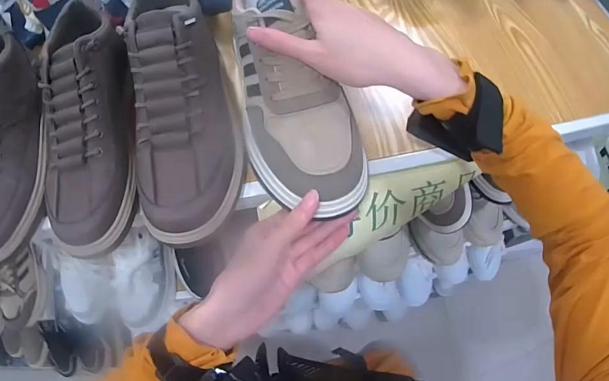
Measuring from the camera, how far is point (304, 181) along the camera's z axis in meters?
0.32

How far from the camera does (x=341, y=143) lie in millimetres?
315

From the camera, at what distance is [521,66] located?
1.452ft

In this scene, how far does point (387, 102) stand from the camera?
1.368 feet

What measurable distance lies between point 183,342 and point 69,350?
2.953 feet

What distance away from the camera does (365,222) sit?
389mm

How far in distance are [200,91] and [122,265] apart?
426mm

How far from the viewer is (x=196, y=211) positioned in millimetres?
312

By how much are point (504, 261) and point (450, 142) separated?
0.98 metres

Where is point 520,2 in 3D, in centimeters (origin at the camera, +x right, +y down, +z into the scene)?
(36.0, -28.6, 50.6)

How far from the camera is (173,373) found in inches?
11.72

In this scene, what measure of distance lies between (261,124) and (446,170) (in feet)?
0.64

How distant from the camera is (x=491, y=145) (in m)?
0.25

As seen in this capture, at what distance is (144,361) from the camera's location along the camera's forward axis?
296mm

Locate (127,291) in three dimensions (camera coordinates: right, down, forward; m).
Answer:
(-0.297, 0.178, 0.608)

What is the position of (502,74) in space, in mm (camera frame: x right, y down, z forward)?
(256, -140, 436)

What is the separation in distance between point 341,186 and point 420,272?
30.75 inches
